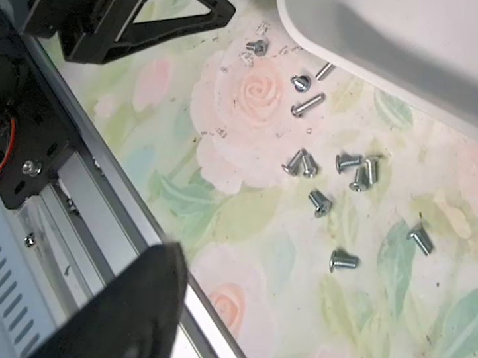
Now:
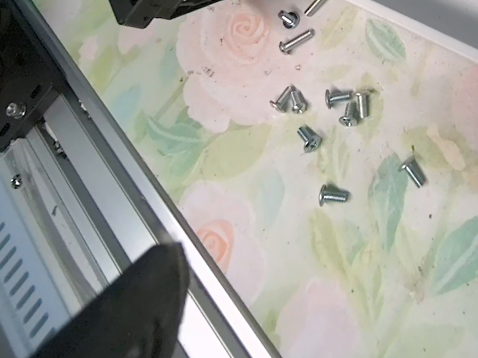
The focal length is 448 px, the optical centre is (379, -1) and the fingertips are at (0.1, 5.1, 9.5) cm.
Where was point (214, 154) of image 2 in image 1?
[226, 216]
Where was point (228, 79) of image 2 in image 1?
[240, 141]
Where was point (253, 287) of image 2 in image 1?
[263, 354]
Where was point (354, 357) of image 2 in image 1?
out of view
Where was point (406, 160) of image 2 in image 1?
[414, 227]
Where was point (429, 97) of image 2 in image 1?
[435, 164]
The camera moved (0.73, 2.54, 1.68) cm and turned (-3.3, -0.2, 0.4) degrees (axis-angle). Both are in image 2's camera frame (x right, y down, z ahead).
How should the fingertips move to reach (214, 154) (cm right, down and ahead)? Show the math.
Match in image 1: (226, 216)
Lens distortion: small, but non-square pixels can throw off triangulation
Depth by eye ≈ 30.4 cm
Right of the camera ≈ -11.2 cm
Down from the camera ≈ 9.8 cm
Offset = (right, down, depth) − fingertips = (-11.2, 9.8, 30.4) − (0.1, 5.1, 9.5) = (-11.3, 4.7, 20.9) cm
Would closing now pinch that exact spot? no
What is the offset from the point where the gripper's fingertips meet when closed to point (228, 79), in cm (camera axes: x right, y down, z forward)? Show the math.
Match in image 1: (240, 141)
Lens distortion: small, but non-square pixels can throw off triangulation
Depth by eye ≈ 31.9 cm
Right of the camera ≈ -10.8 cm
Down from the camera ≈ 5.3 cm
Offset = (right, down, depth) − fingertips = (-10.8, 5.3, 31.9) − (0.1, 5.1, 9.5) = (-10.9, 0.2, 22.4) cm
Would closing now pinch that exact spot? no
